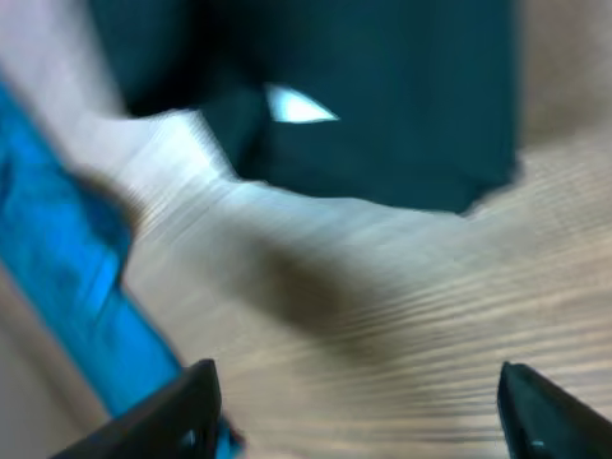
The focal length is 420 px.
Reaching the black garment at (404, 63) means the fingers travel two centimetres right, six centimetres up and fourteen centimetres forward.
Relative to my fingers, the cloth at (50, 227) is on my left.
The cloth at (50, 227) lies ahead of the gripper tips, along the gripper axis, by thirty centimetres.
